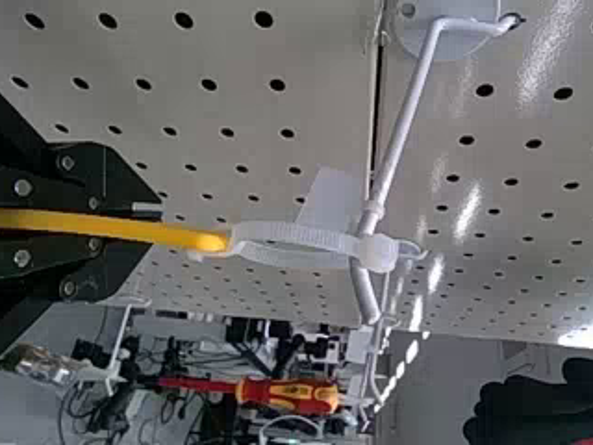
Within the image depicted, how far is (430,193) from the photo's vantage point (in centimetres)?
21.4

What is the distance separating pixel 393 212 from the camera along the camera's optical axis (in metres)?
0.235

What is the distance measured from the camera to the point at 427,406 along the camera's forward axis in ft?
10.654

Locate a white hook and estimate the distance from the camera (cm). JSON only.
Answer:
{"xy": [397, 130], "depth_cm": 10.6}

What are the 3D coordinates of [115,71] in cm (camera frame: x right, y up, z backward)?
(-7.5, 6.3, -17.0)

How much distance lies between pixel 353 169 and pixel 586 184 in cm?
11.5

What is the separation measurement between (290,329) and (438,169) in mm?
2305

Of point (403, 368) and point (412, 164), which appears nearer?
point (412, 164)

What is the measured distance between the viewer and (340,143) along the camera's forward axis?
0.623 ft

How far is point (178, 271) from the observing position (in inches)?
14.70

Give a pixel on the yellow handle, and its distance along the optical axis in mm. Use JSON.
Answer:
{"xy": [106, 227], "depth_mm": 103}

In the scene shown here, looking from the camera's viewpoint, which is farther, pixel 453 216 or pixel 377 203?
pixel 453 216

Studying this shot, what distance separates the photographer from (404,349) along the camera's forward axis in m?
3.515

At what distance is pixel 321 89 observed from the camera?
16.2 cm

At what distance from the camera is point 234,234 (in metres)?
0.093

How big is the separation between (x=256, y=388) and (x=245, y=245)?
1.118 ft

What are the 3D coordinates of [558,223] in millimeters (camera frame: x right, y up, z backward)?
(150, -1, -219)

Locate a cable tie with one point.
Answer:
(301, 249)

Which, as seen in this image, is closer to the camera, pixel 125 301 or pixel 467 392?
pixel 125 301

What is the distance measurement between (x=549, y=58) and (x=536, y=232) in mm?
130
